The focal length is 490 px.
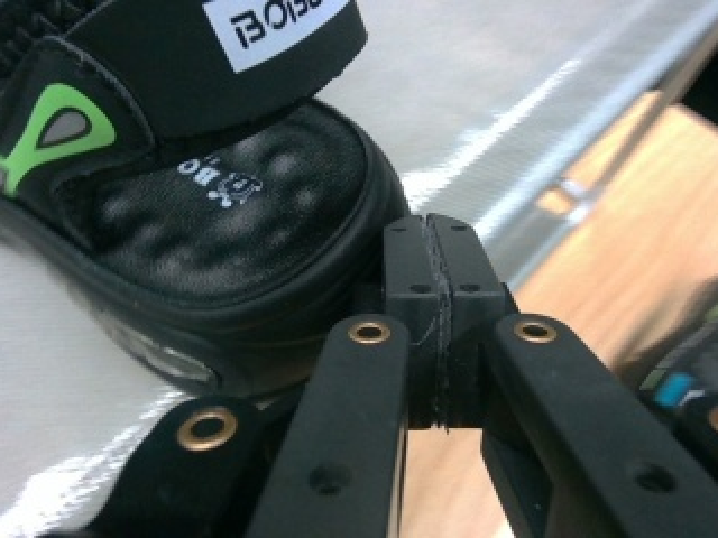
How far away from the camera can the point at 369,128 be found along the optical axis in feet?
0.493

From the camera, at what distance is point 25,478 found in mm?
104

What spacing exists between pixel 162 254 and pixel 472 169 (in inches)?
3.30

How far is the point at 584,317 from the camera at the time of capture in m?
0.319

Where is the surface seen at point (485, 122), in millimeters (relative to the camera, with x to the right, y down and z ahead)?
(39, -45, 147)

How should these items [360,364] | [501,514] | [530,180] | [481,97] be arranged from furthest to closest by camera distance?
[501,514]
[481,97]
[530,180]
[360,364]

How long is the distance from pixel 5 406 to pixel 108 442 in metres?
0.026

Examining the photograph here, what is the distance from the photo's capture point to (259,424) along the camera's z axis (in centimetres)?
6.3

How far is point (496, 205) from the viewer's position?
0.127 m

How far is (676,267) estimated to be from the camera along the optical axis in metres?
0.337

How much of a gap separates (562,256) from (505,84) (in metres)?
0.215

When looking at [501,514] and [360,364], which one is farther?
[501,514]

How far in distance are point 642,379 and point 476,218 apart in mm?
214

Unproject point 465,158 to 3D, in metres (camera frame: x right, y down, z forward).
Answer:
(0.031, -0.032, 0.139)

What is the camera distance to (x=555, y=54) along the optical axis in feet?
0.535

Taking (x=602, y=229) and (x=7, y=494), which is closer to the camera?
(x=7, y=494)

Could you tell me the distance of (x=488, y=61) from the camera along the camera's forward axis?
0.163 meters

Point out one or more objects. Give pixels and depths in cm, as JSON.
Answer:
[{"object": "rack", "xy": [544, 135], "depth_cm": 14.2}]
